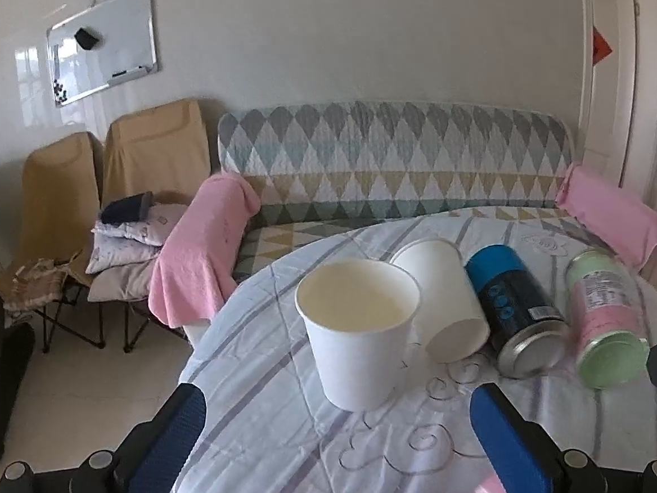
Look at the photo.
Prompt: For the can at pixel (529, 331) to be deleted by the crop, which half of the frame should be trimmed off, left or right?
Response: right

Prompt: If the white paper cup at pixel (357, 308) started tipping sideways toward the can at pixel (529, 331), which side of the white paper cup at pixel (357, 308), right or left as the camera sees it, would need a brace?
Response: right

